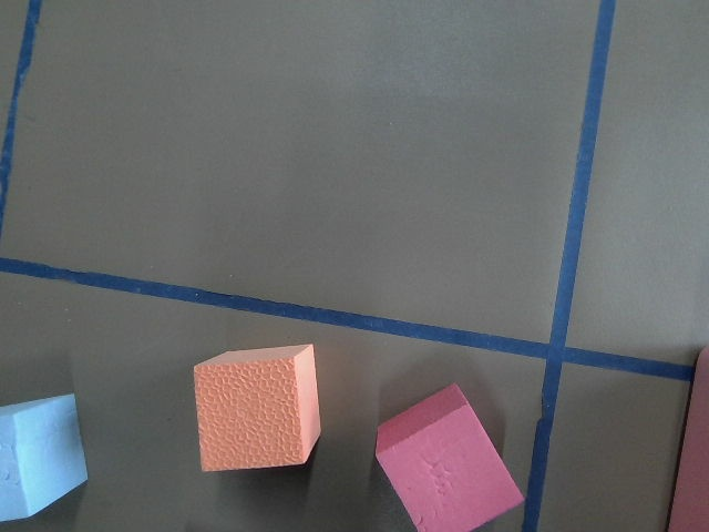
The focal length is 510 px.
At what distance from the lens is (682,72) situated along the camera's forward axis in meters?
0.335

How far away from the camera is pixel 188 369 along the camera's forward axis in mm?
355

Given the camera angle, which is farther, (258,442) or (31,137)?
(31,137)

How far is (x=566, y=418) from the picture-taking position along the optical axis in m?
0.335

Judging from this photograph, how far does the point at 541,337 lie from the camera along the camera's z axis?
1.107 ft

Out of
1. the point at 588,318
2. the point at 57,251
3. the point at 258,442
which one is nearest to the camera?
the point at 258,442

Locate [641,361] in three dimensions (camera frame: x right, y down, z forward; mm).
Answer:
(186, 63, 333)

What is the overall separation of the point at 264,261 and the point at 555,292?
7.74 inches

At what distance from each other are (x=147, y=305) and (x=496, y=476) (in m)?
0.252

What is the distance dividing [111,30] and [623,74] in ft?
1.166

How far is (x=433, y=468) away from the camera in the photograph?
28.3cm

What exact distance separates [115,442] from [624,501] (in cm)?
34.5

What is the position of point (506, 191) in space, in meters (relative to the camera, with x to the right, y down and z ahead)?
(0.101, -0.049, 0.342)

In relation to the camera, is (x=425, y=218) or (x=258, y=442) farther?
(x=425, y=218)

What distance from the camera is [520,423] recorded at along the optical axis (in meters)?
0.337

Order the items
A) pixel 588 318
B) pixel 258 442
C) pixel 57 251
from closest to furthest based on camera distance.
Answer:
pixel 258 442
pixel 588 318
pixel 57 251

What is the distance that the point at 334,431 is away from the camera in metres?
0.346

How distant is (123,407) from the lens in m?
0.359

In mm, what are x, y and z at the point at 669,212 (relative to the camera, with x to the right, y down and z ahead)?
(205, -34, 334)

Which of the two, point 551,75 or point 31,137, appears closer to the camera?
point 551,75

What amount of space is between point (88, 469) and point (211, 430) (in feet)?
0.445

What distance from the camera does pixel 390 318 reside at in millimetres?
346

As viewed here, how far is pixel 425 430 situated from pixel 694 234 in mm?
218
